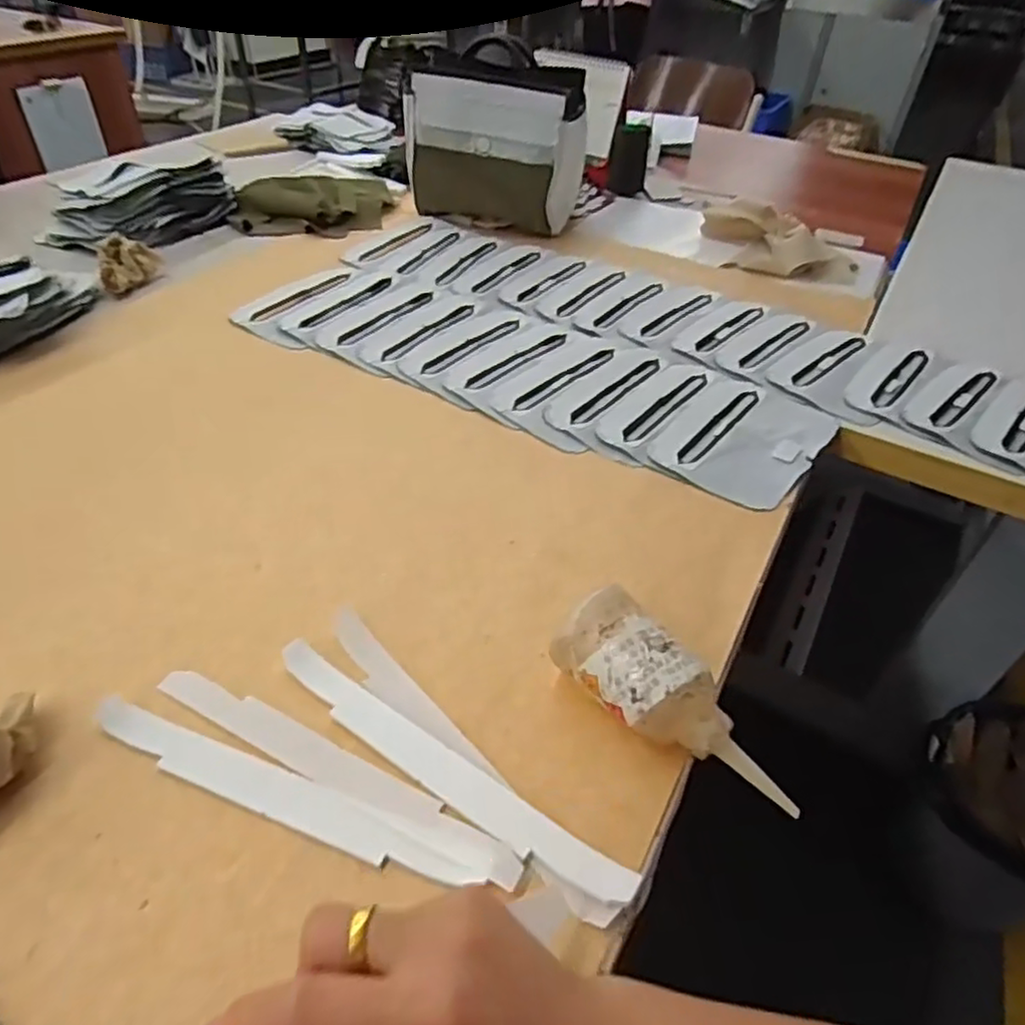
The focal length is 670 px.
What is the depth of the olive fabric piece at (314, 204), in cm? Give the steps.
Endpoints: (235, 203), (396, 203)
True size: about 24.3 cm
Size in the image = 396 - 235 = 161 px
Depth = focal length * true size / size in the image = 670 * 24.3 / 161 = 101.1 cm
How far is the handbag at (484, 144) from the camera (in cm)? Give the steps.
Endpoints: (406, 142), (587, 142)
True size: about 26.7 cm
Size in the image = 587 - 406 = 181 px
Depth = focal length * true size / size in the image = 670 * 26.7 / 181 = 98.8 cm
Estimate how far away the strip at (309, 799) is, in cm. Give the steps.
Endpoints: (98, 708), (483, 882)
True size: about 24.5 cm
Size in the image = sqrt((483 - 98)^2 + (882 - 708)^2) = 422 px
Depth = focal length * true size / size in the image = 670 * 24.5 / 422 = 38.9 cm
